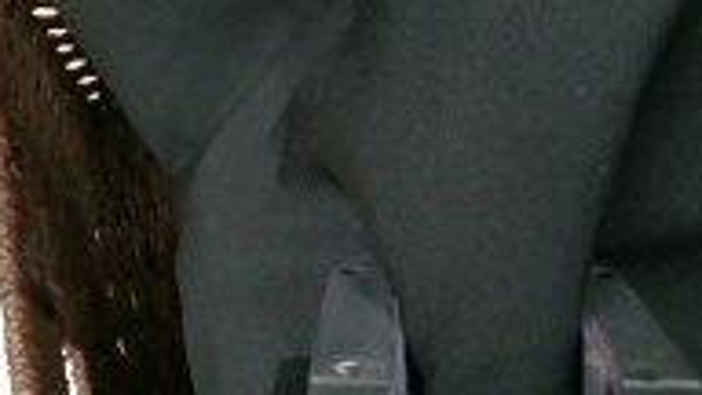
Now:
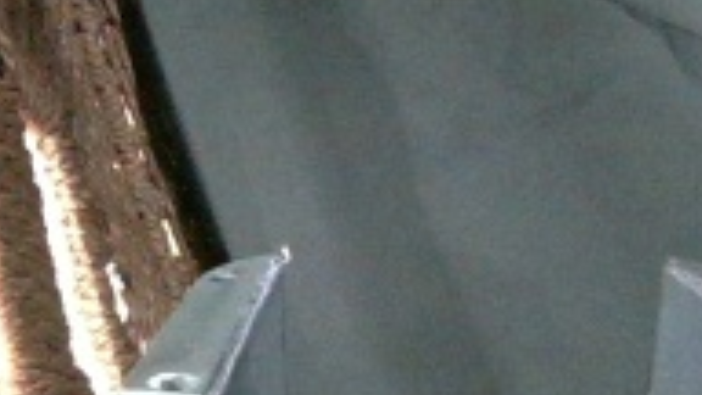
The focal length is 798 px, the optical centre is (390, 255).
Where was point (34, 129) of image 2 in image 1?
[70, 351]
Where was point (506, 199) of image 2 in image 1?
out of view
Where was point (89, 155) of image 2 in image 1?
[105, 357]
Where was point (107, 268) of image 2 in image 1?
out of view
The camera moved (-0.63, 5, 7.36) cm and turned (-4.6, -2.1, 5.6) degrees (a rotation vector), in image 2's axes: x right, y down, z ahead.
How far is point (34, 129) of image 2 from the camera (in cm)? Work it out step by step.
In image 1: (70, 351)
Lens distortion: small
Corrected for the turn = (70, 351) rotated by (4.6, 2.1, -5.6) degrees = (113, 314)
Disparity in y = 314 - 129 = 185 px
Pixels from centre = 314 - 255 = 59 px
Depth = (focal length · move down - pixels from centre · move ahead) / disparity = (798 · 5 - 59 · 7.36) / 185 = (3990 - 434.24) / 185 = 3555.76 / 185 = 19.2 cm
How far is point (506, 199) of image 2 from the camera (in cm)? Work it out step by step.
In image 1: out of view, so can't triangulate
Depth ≈ 21.0 cm
